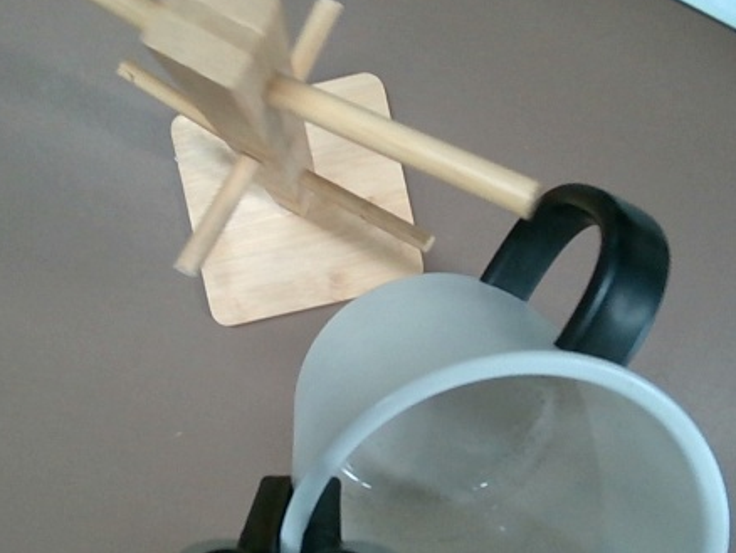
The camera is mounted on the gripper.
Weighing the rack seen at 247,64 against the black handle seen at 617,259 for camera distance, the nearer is the black handle.
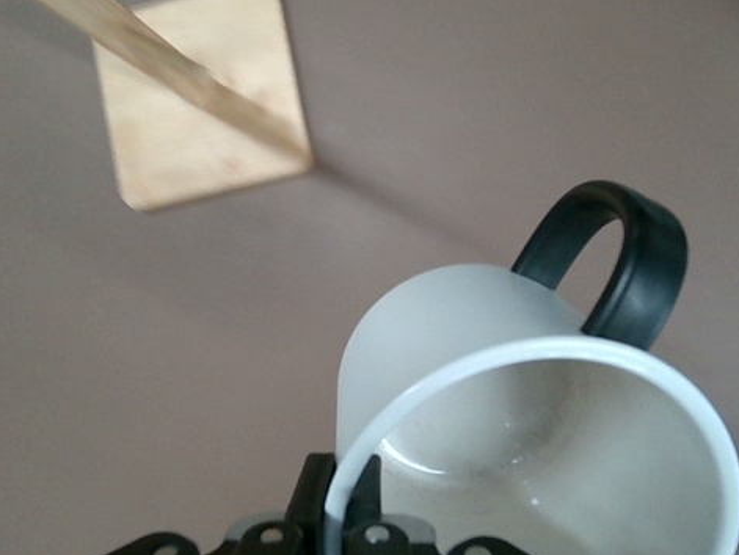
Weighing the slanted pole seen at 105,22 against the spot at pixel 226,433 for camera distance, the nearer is the slanted pole seen at 105,22.
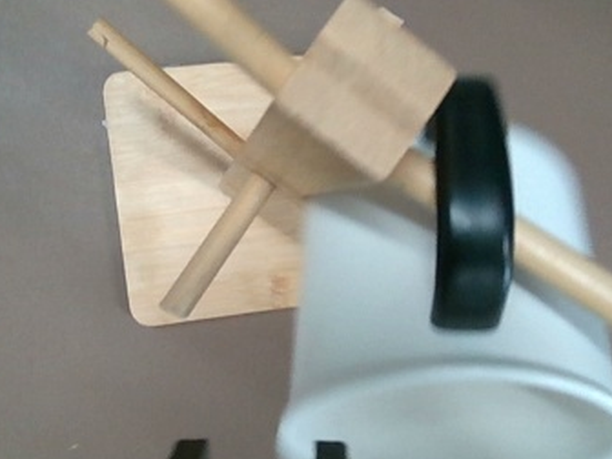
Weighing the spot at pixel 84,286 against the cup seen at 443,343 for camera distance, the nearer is the cup seen at 443,343.
